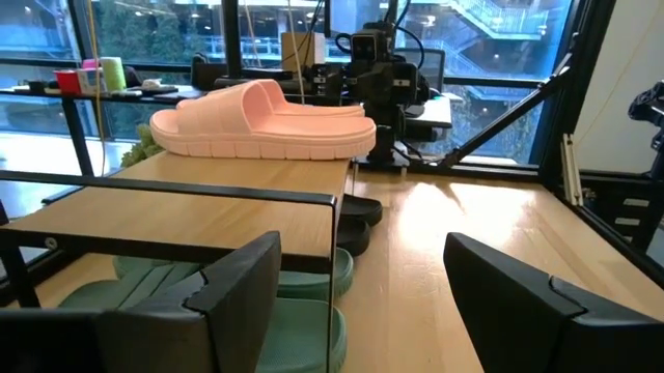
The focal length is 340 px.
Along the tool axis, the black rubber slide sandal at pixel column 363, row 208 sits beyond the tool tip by 14.3 in.
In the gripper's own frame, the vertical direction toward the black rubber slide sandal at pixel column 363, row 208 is down.
